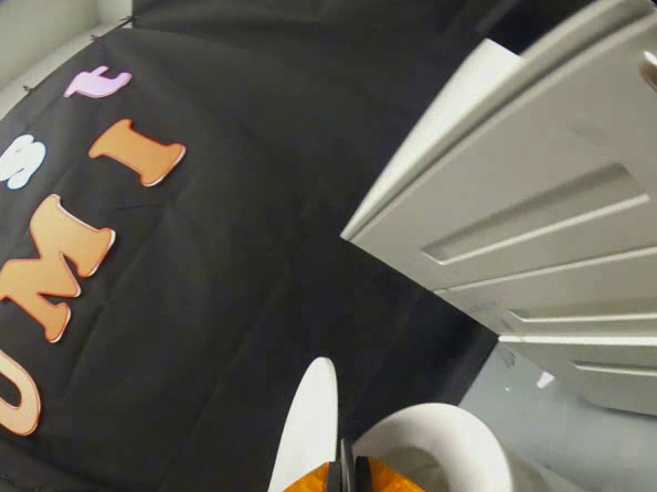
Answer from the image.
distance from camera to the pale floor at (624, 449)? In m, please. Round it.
0.43 m
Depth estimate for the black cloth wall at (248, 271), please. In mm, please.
961 mm
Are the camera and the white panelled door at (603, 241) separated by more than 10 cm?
yep
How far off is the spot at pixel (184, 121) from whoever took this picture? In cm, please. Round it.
100 cm
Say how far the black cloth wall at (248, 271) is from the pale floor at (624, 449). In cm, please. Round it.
105 cm
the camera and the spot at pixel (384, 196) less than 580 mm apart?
yep
